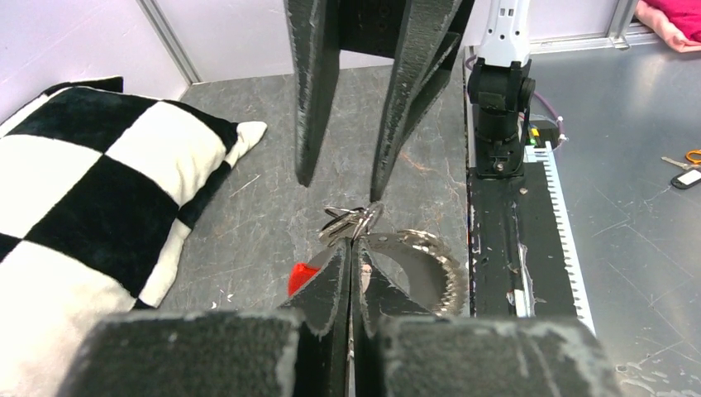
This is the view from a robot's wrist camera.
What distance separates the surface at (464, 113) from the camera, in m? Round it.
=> Somewhere near 0.67 meters.
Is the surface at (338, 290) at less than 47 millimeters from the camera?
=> nope
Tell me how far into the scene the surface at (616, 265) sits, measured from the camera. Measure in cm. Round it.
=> That's 43 centimeters.
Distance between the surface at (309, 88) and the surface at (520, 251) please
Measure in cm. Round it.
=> Close to 42 centimeters.
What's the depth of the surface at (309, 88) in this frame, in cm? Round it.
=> Maybe 13 centimeters.
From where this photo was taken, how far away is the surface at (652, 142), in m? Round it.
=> I'd say 0.54 meters.
